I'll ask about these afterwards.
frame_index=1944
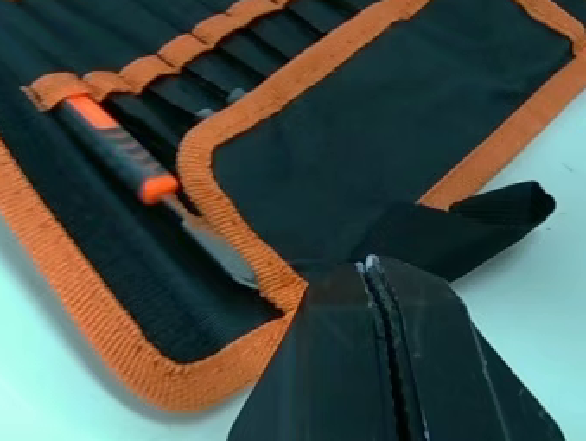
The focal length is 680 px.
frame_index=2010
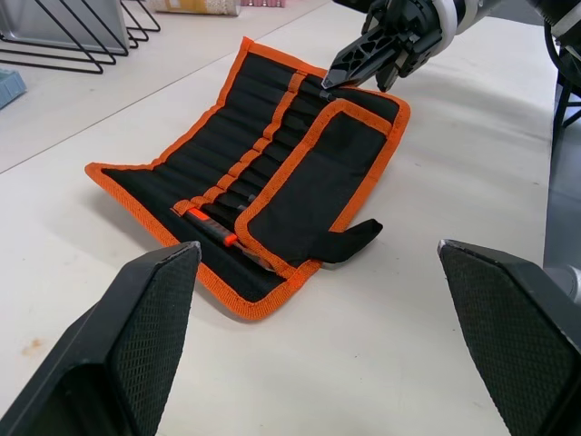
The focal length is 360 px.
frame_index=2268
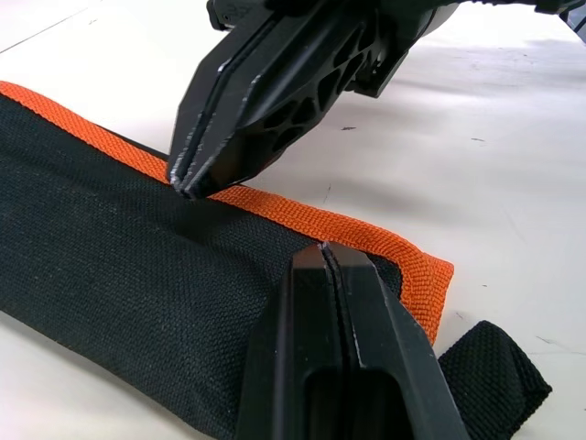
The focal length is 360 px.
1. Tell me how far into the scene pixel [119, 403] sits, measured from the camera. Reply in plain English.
As far as I can tell, pixel [119, 403] is 84 millimetres from the camera.
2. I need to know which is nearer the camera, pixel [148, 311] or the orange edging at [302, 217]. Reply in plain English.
Between pixel [148, 311] and the orange edging at [302, 217], the one more in the foreground is pixel [148, 311].
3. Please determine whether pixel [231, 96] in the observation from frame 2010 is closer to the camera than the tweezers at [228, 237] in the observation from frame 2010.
No.
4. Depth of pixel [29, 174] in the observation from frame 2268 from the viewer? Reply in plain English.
As far as I can tell, pixel [29, 174] in the observation from frame 2268 is 114 millimetres from the camera.
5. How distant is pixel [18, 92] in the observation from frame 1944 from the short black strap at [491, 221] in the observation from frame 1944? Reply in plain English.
Pixel [18, 92] in the observation from frame 1944 lies at a distance from the short black strap at [491, 221] in the observation from frame 1944 of about 131 millimetres.
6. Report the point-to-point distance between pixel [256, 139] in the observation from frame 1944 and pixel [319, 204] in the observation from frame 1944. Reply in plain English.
Measured in 3D, the distance from pixel [256, 139] in the observation from frame 1944 to pixel [319, 204] in the observation from frame 1944 is 27 millimetres.
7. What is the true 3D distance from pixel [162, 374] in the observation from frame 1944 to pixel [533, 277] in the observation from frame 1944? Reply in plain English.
The Euclidean distance from pixel [162, 374] in the observation from frame 1944 to pixel [533, 277] in the observation from frame 1944 measures 88 millimetres.
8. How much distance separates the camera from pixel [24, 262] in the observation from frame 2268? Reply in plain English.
Looking through the camera, pixel [24, 262] in the observation from frame 2268 is about 93 millimetres away.
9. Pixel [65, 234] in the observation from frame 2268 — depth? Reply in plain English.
The depth of pixel [65, 234] in the observation from frame 2268 is 98 millimetres.
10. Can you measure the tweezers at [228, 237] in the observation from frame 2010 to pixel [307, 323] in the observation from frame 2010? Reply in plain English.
The Euclidean distance from the tweezers at [228, 237] in the observation from frame 2010 to pixel [307, 323] in the observation from frame 2010 measures 72 millimetres.
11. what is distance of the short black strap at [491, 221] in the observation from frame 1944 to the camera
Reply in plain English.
The camera is separated from the short black strap at [491, 221] in the observation from frame 1944 by 168 millimetres.
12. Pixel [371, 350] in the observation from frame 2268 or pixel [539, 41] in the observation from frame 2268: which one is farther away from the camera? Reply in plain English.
For pixel [371, 350] in the observation from frame 2268 versus pixel [539, 41] in the observation from frame 2268, the deeper object is pixel [539, 41] in the observation from frame 2268.
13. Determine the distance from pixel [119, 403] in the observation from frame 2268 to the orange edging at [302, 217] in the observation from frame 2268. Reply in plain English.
The segment joining pixel [119, 403] in the observation from frame 2268 and the orange edging at [302, 217] in the observation from frame 2268 has a length of 68 millimetres.
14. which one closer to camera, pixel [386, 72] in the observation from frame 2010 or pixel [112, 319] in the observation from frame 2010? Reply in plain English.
Measured from the camera, the closer of pixel [386, 72] in the observation from frame 2010 and pixel [112, 319] in the observation from frame 2010 is pixel [112, 319] in the observation from frame 2010.
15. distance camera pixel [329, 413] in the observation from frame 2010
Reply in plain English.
As far as I can tell, pixel [329, 413] in the observation from frame 2010 is 159 millimetres from the camera.
